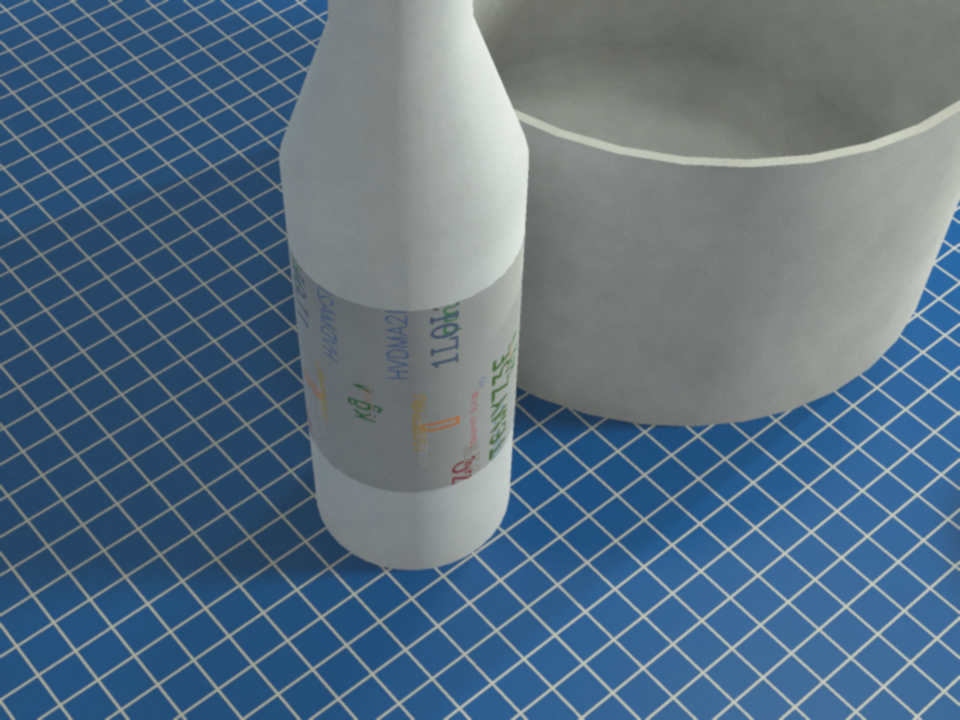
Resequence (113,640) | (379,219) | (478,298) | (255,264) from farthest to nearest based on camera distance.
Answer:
1. (255,264)
2. (113,640)
3. (478,298)
4. (379,219)

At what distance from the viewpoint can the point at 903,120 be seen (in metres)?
0.55

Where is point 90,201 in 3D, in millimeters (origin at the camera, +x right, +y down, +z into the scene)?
(-142, -58, 546)

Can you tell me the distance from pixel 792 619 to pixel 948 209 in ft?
0.44

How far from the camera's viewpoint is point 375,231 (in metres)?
0.34

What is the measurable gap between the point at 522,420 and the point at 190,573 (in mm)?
116

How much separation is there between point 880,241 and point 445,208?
0.518 feet

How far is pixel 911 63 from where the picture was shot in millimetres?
536

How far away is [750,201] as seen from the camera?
40.5cm

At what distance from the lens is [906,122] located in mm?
547

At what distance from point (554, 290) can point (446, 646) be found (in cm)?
10.9

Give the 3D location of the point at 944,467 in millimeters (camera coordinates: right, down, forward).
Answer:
(147, 34, 476)

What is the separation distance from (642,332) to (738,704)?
0.365 feet

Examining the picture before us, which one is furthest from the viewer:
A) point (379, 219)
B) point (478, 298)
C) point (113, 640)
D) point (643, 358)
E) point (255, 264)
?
point (255, 264)

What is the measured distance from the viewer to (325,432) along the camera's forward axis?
0.41 meters

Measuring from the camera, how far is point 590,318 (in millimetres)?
451

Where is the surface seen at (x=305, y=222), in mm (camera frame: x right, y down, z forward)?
(-41, -32, 351)

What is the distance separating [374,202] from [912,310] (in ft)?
0.80

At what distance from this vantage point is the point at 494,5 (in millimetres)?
565

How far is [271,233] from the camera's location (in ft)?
1.76

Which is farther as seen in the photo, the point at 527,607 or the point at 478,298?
the point at 527,607

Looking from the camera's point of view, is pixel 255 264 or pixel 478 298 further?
pixel 255 264

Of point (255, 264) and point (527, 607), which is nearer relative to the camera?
point (527, 607)
